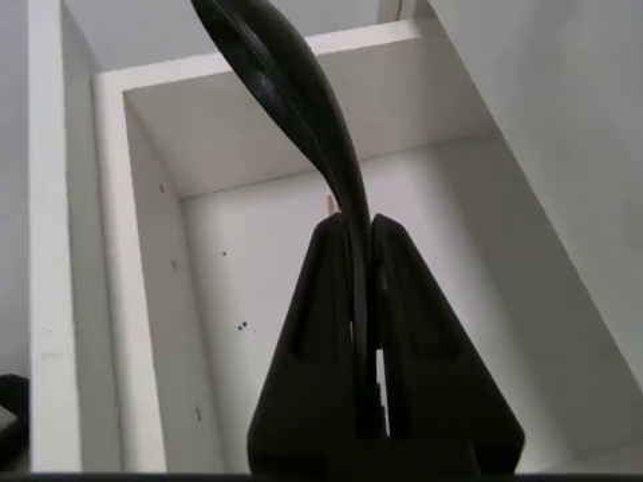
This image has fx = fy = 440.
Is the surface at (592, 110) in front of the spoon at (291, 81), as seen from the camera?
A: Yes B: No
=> B: No
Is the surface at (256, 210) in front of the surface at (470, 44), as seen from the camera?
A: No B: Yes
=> A: No
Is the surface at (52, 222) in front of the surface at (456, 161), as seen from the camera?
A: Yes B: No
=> A: Yes
